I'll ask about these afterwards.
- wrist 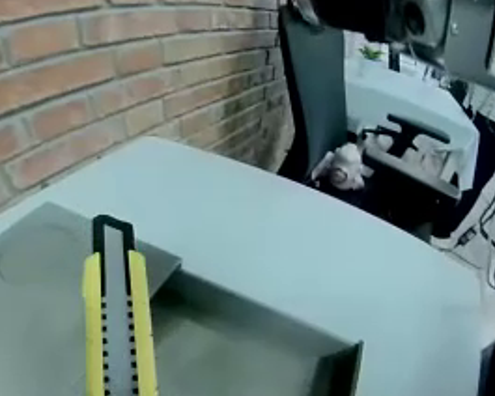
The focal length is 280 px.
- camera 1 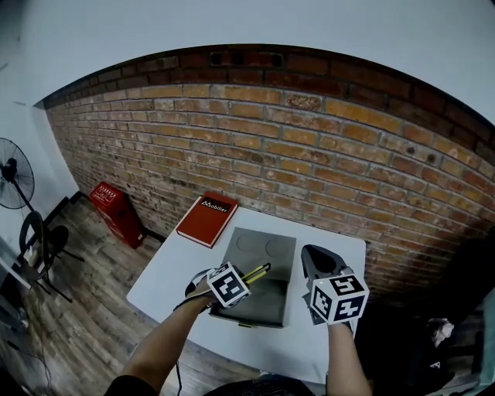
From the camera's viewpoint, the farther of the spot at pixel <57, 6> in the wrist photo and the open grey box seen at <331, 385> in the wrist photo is the spot at pixel <57, 6> in the wrist photo.
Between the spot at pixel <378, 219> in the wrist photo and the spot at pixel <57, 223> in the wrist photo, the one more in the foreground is the spot at pixel <57, 223> in the wrist photo.
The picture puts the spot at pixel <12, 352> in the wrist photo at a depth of 11.8 cm.
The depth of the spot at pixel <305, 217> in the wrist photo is 38.5 cm.
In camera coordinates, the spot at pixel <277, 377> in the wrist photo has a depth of 19.6 cm.
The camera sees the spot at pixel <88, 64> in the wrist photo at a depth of 38.2 cm.
